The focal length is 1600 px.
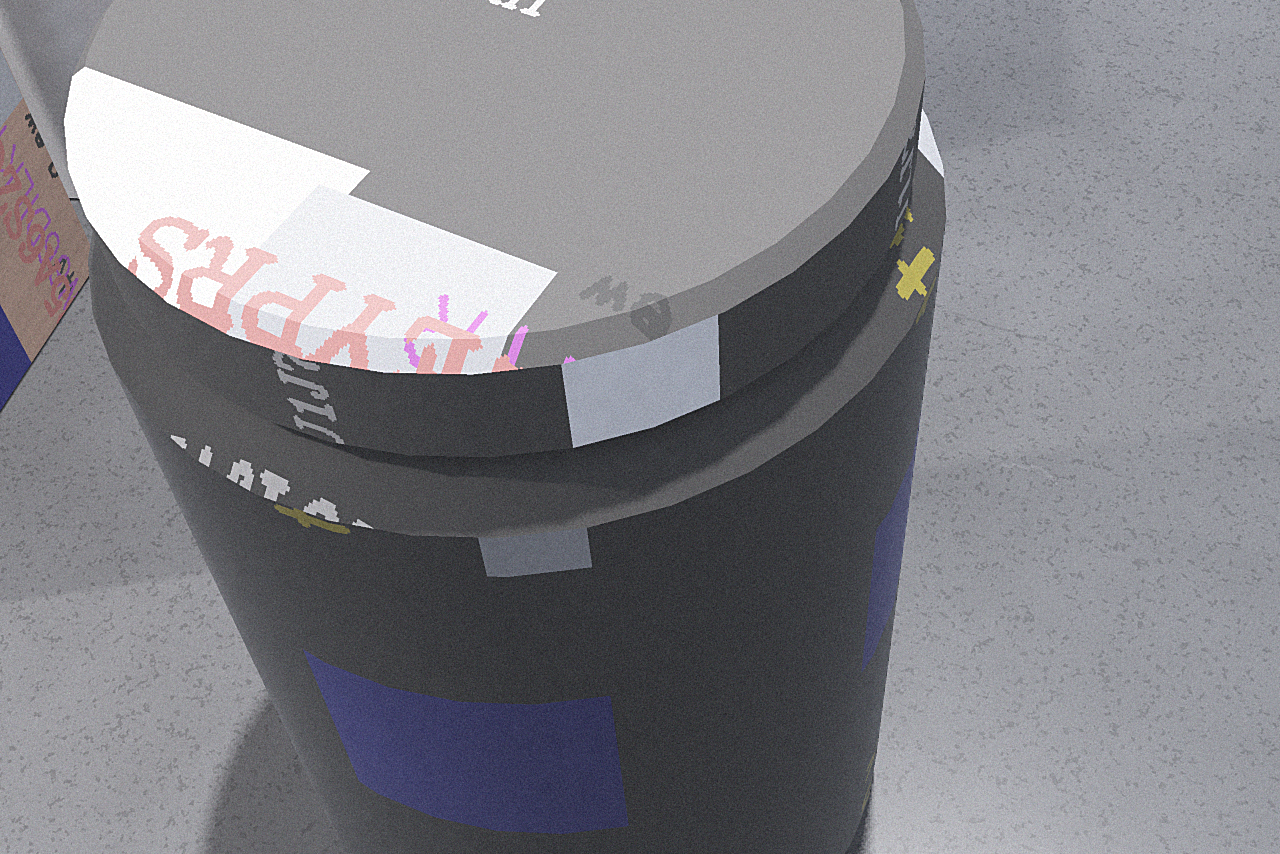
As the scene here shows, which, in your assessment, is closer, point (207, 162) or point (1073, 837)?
point (207, 162)

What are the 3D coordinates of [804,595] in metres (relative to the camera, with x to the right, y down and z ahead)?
(0.017, 0.018, 0.168)

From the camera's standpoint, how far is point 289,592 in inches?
6.28

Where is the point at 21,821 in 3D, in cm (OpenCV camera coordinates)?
(-10.1, 6.4, 26.2)

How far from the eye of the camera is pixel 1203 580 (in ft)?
0.911

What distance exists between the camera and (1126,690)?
265 mm

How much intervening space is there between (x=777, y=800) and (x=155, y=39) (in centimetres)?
11.6

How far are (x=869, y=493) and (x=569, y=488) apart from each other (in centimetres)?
4.0

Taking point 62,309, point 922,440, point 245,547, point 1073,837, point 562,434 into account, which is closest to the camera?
point 562,434

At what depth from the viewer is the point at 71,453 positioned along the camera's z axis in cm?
31.0

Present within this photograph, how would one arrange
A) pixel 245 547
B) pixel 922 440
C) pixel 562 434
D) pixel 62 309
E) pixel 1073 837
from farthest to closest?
1. pixel 62 309
2. pixel 922 440
3. pixel 1073 837
4. pixel 245 547
5. pixel 562 434

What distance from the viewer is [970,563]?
0.283m

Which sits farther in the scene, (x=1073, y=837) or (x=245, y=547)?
(x=1073, y=837)

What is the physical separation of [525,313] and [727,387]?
0.020m

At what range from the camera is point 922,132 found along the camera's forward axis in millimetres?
169

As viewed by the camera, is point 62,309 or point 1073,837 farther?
point 62,309

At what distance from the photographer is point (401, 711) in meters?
0.171

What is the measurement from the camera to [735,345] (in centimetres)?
13.6

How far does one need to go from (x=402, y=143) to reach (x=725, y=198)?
30mm

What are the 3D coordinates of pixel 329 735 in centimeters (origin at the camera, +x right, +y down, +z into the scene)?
(-3.6, 3.6, 18.8)

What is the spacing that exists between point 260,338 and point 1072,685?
6.95 inches

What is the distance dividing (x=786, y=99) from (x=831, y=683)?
76 millimetres

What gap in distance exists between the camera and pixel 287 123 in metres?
0.147
